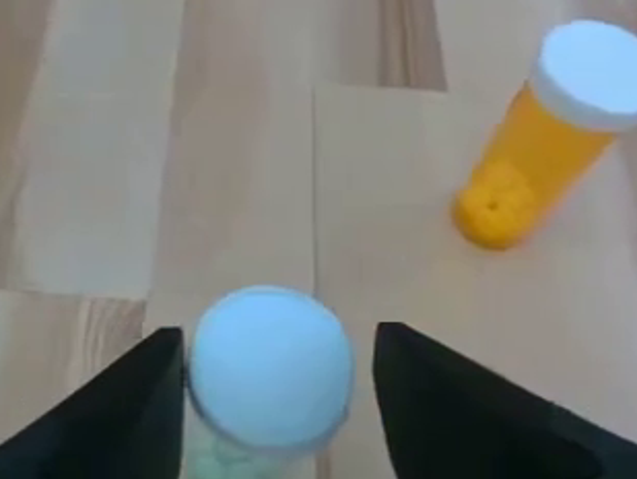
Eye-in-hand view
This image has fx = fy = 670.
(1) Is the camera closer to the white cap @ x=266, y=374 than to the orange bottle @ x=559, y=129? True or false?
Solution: true
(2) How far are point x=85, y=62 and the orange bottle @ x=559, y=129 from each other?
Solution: 0.142 meters
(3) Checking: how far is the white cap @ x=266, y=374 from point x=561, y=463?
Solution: 0.049 meters
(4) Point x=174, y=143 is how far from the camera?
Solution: 0.197 meters
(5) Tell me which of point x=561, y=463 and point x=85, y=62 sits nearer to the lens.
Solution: point x=561, y=463
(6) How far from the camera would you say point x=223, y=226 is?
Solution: 0.187 meters
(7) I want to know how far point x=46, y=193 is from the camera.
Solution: 0.182 meters
